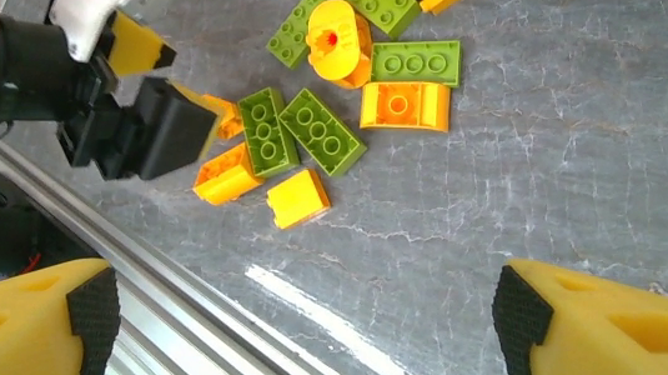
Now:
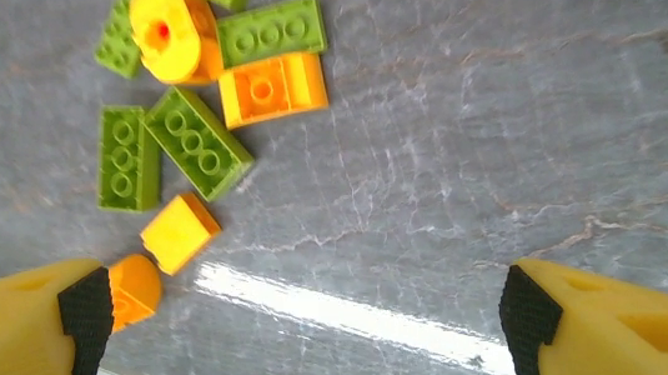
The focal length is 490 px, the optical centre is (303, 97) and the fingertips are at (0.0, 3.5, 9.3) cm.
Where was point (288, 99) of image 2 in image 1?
[418, 117]
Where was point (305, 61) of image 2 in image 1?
[439, 91]
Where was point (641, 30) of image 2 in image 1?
out of view
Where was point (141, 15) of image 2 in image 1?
[318, 23]
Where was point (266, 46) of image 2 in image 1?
[409, 72]
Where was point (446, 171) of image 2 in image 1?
[534, 211]
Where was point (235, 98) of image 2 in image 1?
[375, 105]
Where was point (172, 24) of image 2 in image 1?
[341, 36]
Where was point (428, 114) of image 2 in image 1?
[530, 160]
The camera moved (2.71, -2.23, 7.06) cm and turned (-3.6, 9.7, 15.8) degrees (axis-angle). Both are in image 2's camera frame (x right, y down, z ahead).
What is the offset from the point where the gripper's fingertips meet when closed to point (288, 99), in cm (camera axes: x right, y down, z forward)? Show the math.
In image 1: (418, 117)
Lens distortion: small
With the camera's turn undone = (418, 117) rotated by (3.6, -9.7, -15.8) degrees = (331, 66)
Parallax in x = 331 − 288 = 43 px
Pixels from centre = 331 − 303 = 28 px
Depth = (focal length × move right − pixels from centre × move ahead) ÷ parallax = (490 × 2.71 − 28 × 7.06) ÷ 43 = (1327.9 − 197.68) ÷ 43 = 1130.22 ÷ 43 = 26.3 cm
Right of the camera = (x − centre x) × depth ÷ focal length = (288 − 303) × 26.3 ÷ 490 = -0.8 cm
Down from the camera = (y − centre y) × depth ÷ focal length = (99 − 97) × 26.3 ÷ 490 = 0.1 cm
Offset = (right, down, depth) − fingertips = (-0.8, 0.1, 26.3) − (0.0, 3.5, 9.3) = (-0.8, -3.4, 17.0) cm
Would the fingertips close on that exact spot? no
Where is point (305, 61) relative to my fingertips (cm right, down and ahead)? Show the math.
In image 1: (439, 91)
Lens distortion: small
With the camera's turn undone = (439, 91) rotated by (3.6, -9.7, -15.8) degrees = (344, 36)
Parallax in x = 344 − 305 = 39 px
Pixels from centre = 344 − 303 = 41 px
Depth = (focal length × move right − pixels from centre × move ahead) ÷ parallax = (490 × 2.71 − 41 × 7.06) ÷ 39 = (1327.9 − 289.46) ÷ 39 = 1038.44 ÷ 39 = 26.6 cm
Right of the camera = (x − centre x) × depth ÷ focal length = (305 − 303) × 26.6 ÷ 490 = 0.1 cm
Down from the camera = (y − centre y) × depth ÷ focal length = (61 − 97) × 26.6 ÷ 490 = -2.0 cm
Offset = (right, down, depth) − fingertips = (0.1, -2.0, 26.6) − (0.0, 3.5, 9.3) = (0.1, -5.5, 17.3) cm
Would the fingertips close on that exact spot? no
